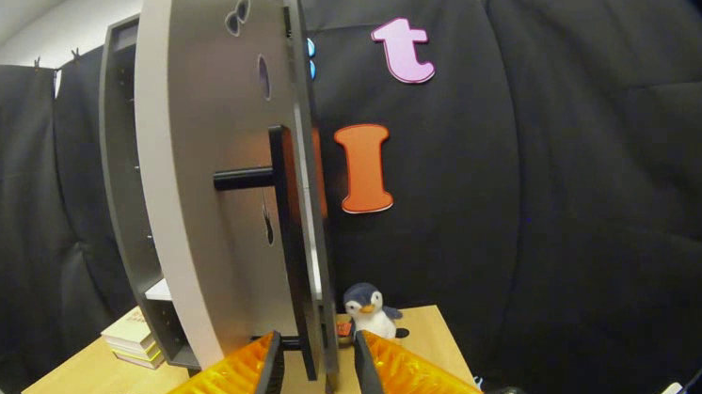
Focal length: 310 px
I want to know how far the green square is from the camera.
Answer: The camera can't see the green square from here.
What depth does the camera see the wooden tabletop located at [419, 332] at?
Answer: 75.0cm
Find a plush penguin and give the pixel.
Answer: [370, 310]
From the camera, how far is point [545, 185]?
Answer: 81.0cm
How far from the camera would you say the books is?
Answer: 55.5cm
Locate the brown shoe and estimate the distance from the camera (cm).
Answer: There isn't a brown shoe in this view.
